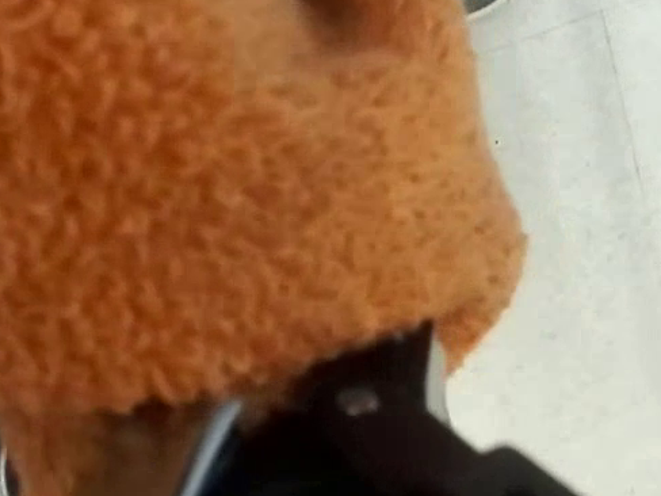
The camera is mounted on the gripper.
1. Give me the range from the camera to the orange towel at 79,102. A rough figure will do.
Depth: 4 in.
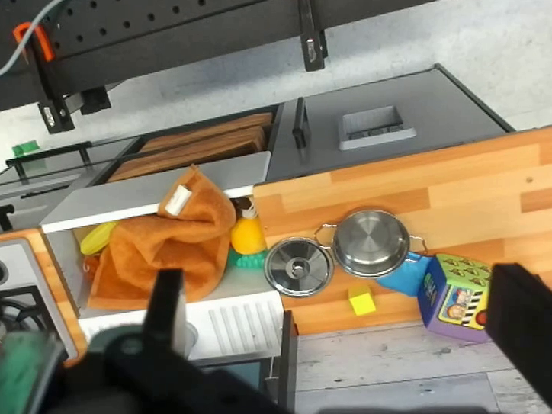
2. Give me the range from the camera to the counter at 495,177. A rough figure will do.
Depth: 28 in.
